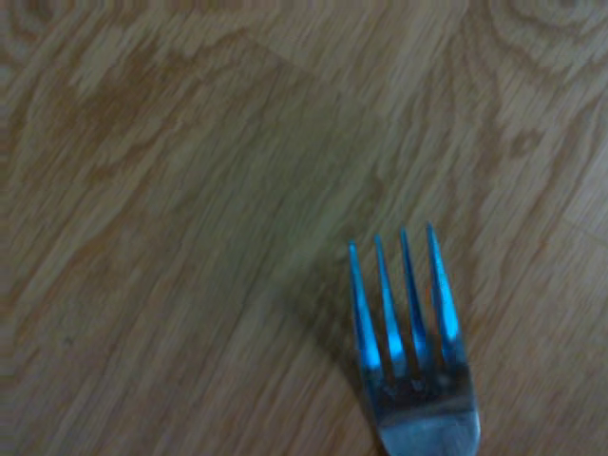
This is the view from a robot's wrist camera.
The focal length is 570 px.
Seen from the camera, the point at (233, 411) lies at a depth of 0.150 meters.
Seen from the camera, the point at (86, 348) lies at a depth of 0.153 meters.
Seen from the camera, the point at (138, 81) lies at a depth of 0.165 meters.
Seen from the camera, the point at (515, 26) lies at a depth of 0.166 meters.
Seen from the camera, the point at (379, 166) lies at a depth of 0.159 meters.
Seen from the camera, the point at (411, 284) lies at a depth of 0.152 meters.
